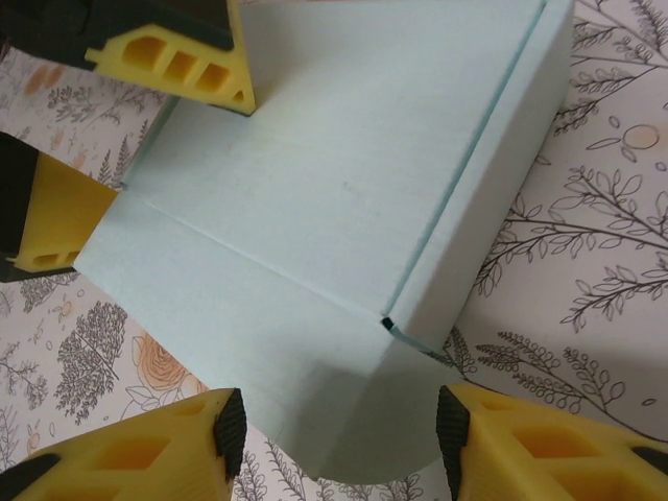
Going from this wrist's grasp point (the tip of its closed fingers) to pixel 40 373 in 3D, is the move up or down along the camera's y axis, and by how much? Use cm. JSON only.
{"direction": "down", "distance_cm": 3.5}

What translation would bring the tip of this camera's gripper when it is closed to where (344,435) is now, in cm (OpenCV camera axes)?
(0.1, 0.7, 0.0)

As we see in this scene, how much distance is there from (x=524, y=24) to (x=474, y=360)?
3.82 inches

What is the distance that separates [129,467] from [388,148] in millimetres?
95

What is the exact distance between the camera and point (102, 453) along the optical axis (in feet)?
0.209

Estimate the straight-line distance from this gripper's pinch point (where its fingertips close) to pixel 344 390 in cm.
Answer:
0.4

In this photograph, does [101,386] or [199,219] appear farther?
[101,386]

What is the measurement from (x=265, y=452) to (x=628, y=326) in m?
0.125

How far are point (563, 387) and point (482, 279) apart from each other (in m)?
0.039

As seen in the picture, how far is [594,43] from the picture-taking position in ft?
0.471

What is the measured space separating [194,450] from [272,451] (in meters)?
0.093

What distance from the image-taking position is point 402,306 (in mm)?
97

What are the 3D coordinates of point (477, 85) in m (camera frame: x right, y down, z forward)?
(0.038, -0.044, 0.109)

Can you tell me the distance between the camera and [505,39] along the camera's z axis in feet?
0.360

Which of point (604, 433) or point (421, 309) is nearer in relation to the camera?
point (604, 433)

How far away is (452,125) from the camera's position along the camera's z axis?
0.108 meters

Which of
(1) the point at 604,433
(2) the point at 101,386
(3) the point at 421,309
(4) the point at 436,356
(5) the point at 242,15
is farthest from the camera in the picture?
(2) the point at 101,386

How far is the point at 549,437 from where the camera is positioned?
0.071 meters

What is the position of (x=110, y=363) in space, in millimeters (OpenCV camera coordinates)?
(-116, 58, 207)

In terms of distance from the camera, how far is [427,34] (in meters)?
0.124

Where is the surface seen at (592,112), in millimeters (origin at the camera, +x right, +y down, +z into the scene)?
(86, -46, 135)

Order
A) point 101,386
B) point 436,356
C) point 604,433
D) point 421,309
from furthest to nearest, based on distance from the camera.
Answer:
point 101,386 → point 436,356 → point 421,309 → point 604,433

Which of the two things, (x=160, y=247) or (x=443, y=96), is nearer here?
(x=443, y=96)

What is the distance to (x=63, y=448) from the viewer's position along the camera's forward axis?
0.065 m

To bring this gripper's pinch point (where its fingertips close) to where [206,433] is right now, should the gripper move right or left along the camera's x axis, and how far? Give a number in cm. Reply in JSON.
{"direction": "left", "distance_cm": 2.4}

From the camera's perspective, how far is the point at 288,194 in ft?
0.419

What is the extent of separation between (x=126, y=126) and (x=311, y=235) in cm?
23.7
